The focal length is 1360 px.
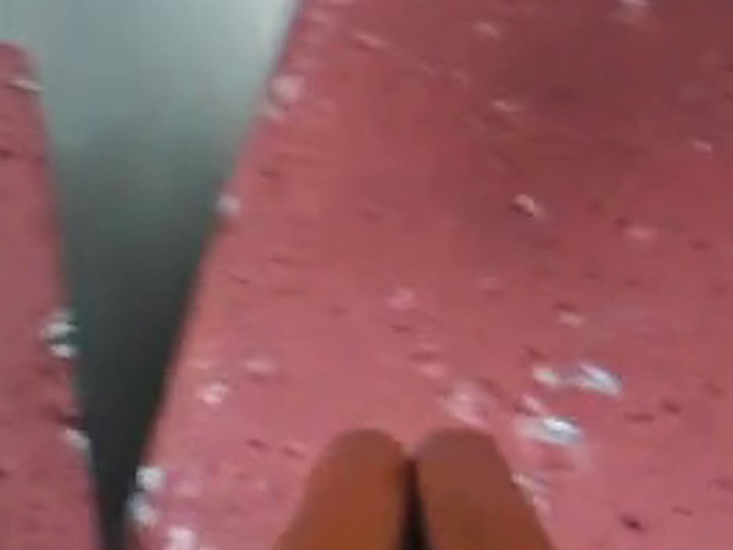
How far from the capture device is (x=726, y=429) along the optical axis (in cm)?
16.4

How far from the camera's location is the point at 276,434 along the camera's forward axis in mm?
166

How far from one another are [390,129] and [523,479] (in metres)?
0.045

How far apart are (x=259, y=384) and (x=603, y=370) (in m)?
0.041

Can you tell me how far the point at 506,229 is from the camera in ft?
0.540

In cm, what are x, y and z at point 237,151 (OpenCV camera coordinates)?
(-2.1, -2.0, 21.6)

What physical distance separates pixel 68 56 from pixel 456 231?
0.271ft

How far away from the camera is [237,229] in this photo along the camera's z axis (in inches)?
6.51

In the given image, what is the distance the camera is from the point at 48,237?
6.57 inches

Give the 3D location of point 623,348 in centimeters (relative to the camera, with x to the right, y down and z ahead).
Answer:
(3.1, 0.9, 16.4)

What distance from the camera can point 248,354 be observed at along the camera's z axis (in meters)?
0.166

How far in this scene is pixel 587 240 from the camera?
16.5 centimetres

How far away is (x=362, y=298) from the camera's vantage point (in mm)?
165

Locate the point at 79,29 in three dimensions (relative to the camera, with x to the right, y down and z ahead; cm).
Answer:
(-4.6, -3.9, 21.6)

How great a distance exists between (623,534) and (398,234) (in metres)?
0.044

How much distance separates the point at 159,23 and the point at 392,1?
0.063 meters

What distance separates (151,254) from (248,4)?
4.3cm

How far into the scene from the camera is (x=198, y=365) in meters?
0.166
